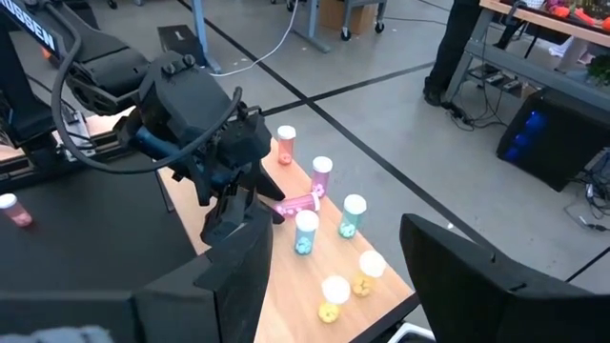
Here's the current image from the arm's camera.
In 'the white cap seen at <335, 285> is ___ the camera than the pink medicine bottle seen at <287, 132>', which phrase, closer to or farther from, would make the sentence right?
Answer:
Closer to
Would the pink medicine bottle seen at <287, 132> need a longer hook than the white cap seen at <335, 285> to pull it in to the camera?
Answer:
Yes
